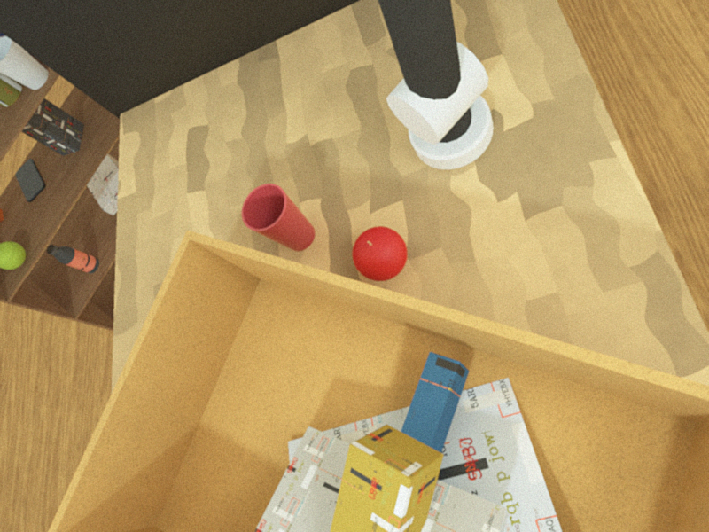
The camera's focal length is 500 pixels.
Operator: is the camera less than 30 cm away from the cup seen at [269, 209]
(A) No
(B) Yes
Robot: (A) No
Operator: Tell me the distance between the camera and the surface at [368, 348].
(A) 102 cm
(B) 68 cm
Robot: (B) 68 cm
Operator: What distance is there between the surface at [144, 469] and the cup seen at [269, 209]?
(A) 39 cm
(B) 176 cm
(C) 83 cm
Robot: (A) 39 cm
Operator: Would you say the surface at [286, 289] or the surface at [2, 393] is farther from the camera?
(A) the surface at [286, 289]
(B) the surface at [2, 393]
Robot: (B) the surface at [2, 393]
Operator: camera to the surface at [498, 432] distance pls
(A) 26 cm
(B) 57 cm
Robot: (B) 57 cm
